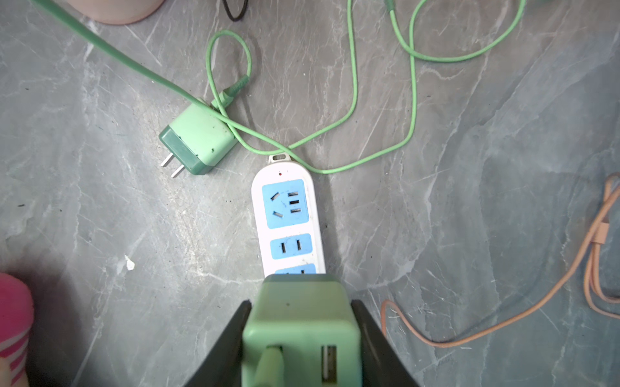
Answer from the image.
distance from camera to pixel [217, 369] (centimetres): 6.1
distance camera to pixel [414, 32] (centimetres): 20.2
pixel [370, 318] depth (centimetres): 8.1
farthest of pixel [513, 171] and pixel [118, 49]: pixel [513, 171]
pixel [498, 13] distance from lens (centimetres): 20.6
estimated 3D distance, pixel [118, 49] to pixel [217, 369] (centimetres): 24.4
